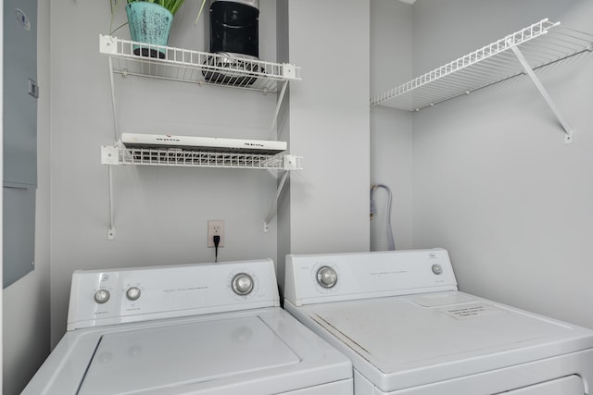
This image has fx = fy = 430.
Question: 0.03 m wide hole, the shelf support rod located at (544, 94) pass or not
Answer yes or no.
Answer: Yes.

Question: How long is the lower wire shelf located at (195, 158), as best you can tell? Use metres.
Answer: 0.6 m.

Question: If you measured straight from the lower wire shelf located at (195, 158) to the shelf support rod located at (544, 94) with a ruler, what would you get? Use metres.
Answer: 1.0 m.

